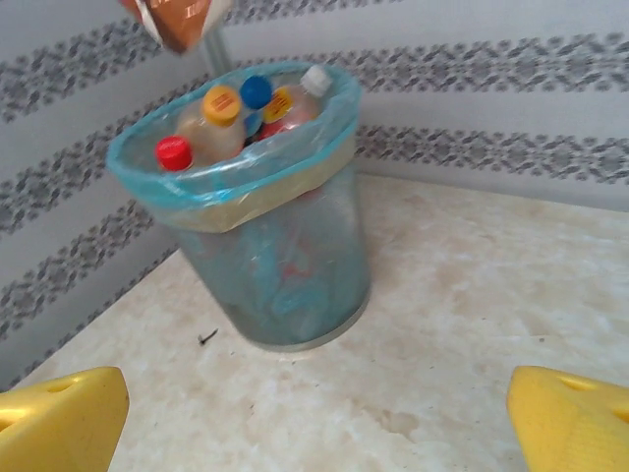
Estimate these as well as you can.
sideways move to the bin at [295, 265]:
Left by 2.0 cm.
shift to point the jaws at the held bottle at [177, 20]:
Left by 7.6 cm, then up by 9.0 cm.
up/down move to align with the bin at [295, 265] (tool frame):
Down by 12.8 cm.
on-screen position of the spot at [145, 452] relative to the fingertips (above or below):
Below.
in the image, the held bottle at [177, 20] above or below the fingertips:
Above.
